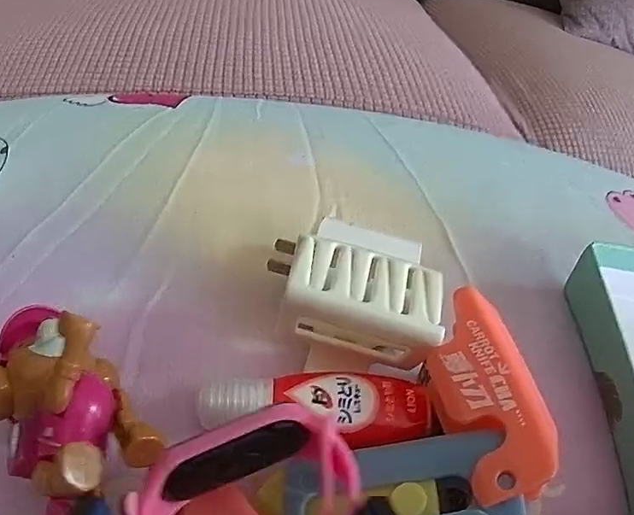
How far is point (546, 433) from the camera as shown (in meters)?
0.132

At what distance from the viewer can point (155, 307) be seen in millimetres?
192

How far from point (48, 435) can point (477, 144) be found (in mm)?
300

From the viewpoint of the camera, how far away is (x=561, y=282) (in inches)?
9.56

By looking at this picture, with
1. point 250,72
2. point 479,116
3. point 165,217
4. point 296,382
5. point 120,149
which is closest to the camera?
point 296,382

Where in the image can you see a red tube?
(341, 408)

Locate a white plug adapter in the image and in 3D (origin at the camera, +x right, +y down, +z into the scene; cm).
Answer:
(360,290), at (1.3, 1.0, 16.0)

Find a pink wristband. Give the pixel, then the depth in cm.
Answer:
(249, 512), 12.4 cm

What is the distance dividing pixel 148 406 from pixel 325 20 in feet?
1.391

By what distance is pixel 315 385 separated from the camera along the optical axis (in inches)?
6.35

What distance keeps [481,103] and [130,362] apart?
1.214ft

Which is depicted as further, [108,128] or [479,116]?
[479,116]

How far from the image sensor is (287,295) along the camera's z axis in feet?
0.509

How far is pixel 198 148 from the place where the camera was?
0.891 feet

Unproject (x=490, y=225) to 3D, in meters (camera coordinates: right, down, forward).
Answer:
(0.090, -0.020, 0.263)

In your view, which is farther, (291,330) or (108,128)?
(108,128)

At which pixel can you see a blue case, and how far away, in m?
(452, 503), 0.131 m

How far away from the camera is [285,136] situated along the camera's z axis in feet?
0.956

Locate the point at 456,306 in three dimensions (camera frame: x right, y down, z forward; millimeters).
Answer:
(44, 14, 162)

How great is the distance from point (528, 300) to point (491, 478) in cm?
12.1

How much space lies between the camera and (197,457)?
114mm
